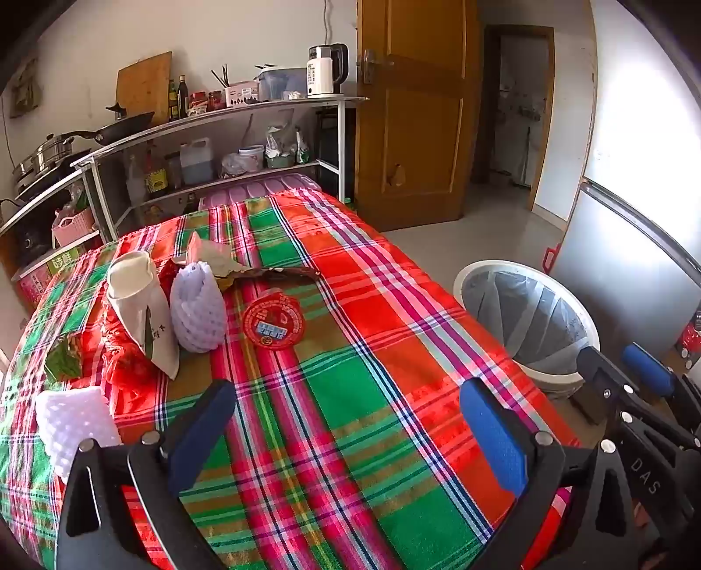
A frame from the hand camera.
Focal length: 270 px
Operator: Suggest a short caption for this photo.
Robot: Robot grippers at a littered kitchen table
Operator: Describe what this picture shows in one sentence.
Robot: Two black grippers with blue pads reach over a table scattered with wrappers, foam netting and a round red lid, with a lined waste bin beside it and kitchen shelves behind.
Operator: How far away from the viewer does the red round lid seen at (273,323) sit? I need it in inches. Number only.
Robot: 7.4
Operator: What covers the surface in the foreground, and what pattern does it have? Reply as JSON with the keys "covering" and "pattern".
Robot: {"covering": "tablecloth", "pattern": "plaid"}
